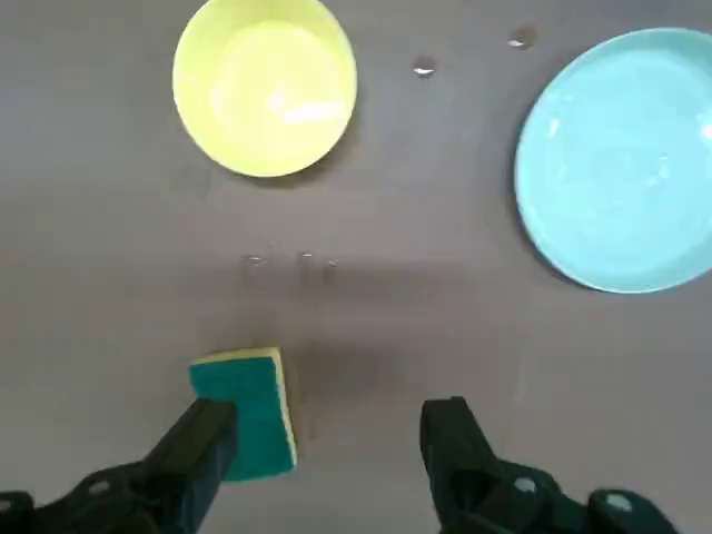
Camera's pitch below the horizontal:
80°
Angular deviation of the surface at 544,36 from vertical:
90°
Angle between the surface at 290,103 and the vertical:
89°
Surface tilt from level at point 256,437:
3°
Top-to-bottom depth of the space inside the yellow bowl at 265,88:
38 mm
